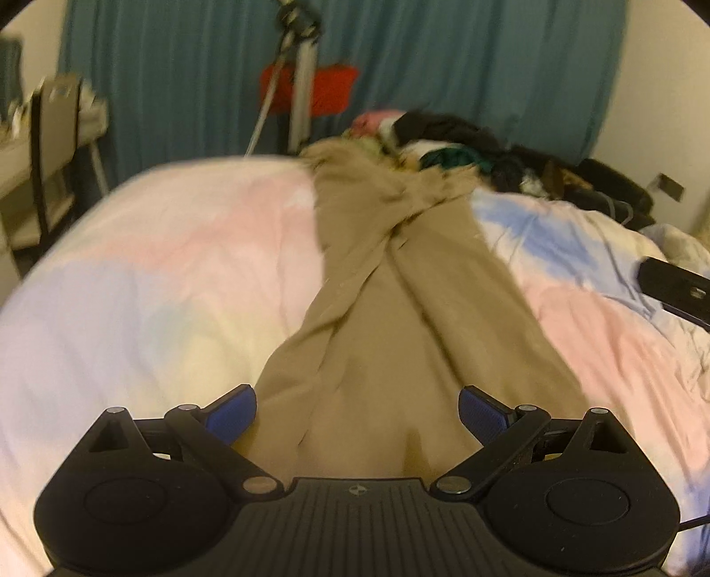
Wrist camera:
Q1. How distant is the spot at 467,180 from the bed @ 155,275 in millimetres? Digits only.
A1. 458

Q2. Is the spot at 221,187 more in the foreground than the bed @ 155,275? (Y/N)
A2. N

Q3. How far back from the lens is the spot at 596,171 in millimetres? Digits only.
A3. 1362

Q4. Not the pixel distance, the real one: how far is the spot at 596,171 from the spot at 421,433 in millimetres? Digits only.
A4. 1947

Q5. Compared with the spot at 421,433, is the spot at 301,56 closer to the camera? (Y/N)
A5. N

